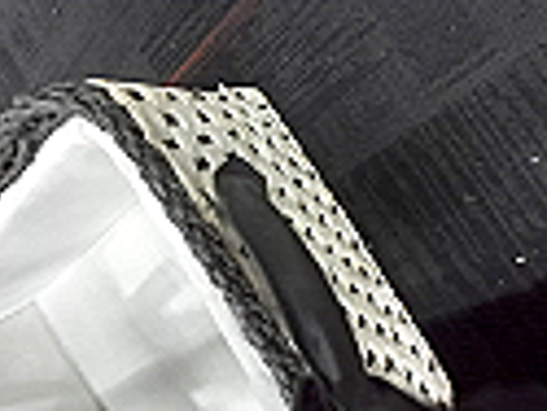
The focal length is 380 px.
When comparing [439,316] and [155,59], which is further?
[155,59]

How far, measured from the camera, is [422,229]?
420 mm

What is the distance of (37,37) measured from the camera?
0.666 m

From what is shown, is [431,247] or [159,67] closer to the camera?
[431,247]

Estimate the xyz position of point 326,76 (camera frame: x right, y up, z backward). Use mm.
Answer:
(61, 149, -440)

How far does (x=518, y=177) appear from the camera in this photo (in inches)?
14.49

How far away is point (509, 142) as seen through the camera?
0.367 meters

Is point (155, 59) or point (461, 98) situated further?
point (155, 59)

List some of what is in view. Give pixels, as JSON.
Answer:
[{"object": "basket", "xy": [282, 163]}]

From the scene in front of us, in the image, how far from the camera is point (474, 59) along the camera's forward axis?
0.368 metres

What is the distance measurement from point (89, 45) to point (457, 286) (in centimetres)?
63.1

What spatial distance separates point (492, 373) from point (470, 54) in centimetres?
33.9

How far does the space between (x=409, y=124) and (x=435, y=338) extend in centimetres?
24.6

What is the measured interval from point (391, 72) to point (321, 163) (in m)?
0.127

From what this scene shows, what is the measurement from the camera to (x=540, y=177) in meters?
0.360

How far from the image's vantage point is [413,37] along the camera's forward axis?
39.0 centimetres

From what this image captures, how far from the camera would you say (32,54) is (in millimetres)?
682

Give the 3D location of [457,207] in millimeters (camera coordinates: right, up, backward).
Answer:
(194, -2, -399)
